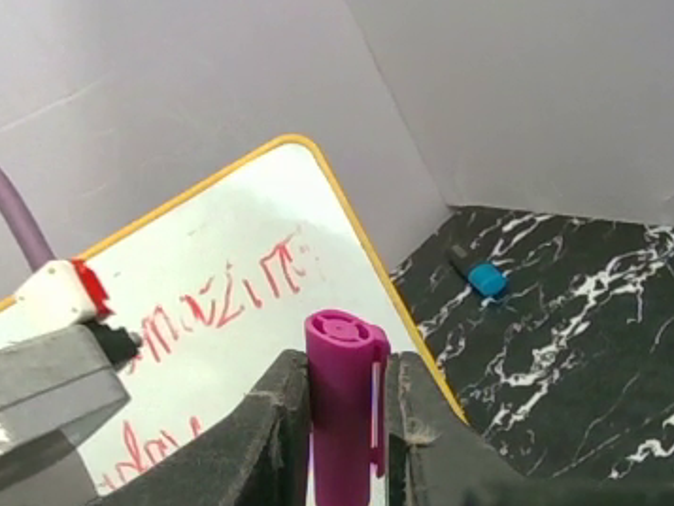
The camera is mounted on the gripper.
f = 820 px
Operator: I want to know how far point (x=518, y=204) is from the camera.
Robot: 0.862 meters
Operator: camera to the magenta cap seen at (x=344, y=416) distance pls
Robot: 0.141 meters
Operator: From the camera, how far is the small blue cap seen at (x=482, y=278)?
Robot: 0.759 meters
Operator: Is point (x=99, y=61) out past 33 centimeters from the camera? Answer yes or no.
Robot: yes
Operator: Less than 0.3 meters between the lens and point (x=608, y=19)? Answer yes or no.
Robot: no
